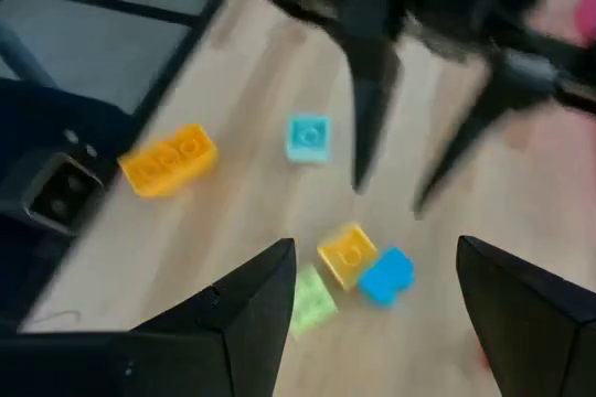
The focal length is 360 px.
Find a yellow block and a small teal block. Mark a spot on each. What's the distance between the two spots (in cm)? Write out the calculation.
Yellow block: pixel (165, 165), depth ≈ 26.3 cm
Small teal block: pixel (309, 127), depth ≈ 28.0 cm
Gap across the image ≈ 10.9 cm
Depth gap = 28.0 − 26.3 = 1.7 cm
Straight-line distance = √(gap across the image² + depth gap²) = √(10.9² + 1.7²) = 11.0 cm
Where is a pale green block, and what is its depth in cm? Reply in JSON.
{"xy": [314, 303], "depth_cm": 22.5}
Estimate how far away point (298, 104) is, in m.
0.315
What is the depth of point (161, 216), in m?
0.269
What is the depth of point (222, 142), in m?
0.298
